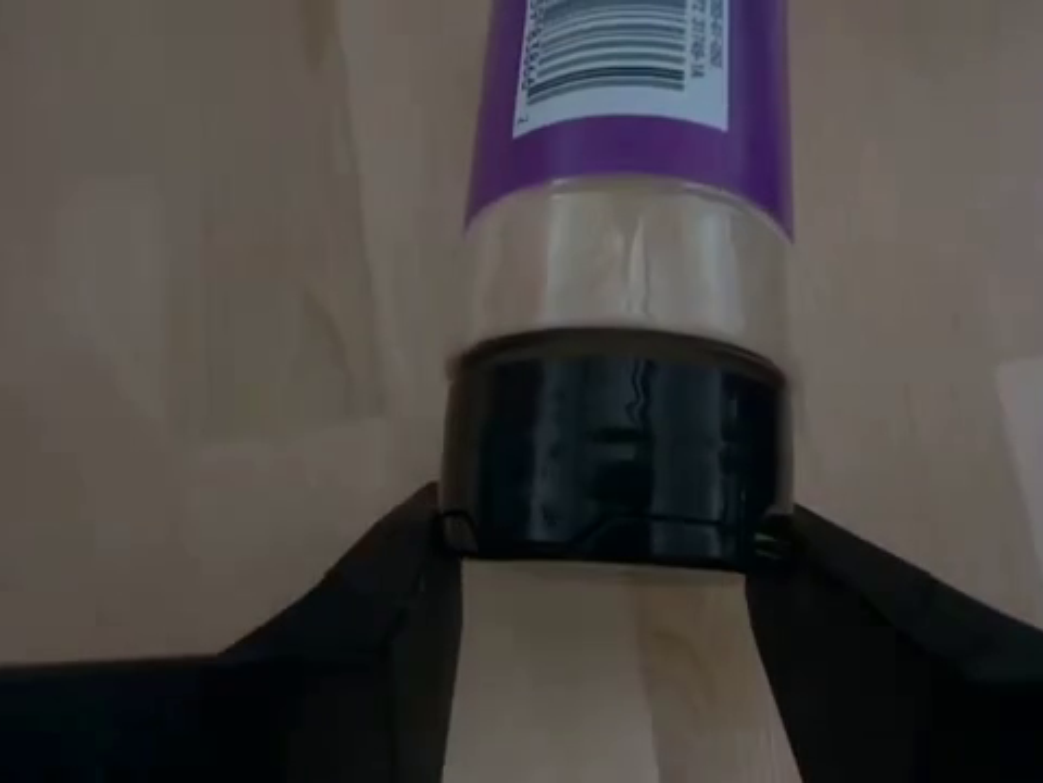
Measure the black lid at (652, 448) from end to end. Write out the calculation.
Physical size ~ 4.1 cm
Opposite edges: (446, 439), (786, 455)
Size in the image = sqrt((786 - 446)**2 + (455 - 439)**2) = 340 px
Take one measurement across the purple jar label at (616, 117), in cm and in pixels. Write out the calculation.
Physical size ~ 4.0 cm
Opposite edges: (481, 117), (787, 117)
Size in the image = 787 - 481 = 306 px
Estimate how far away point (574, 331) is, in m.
0.078
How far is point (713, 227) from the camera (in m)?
0.080
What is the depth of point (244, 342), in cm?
14.3
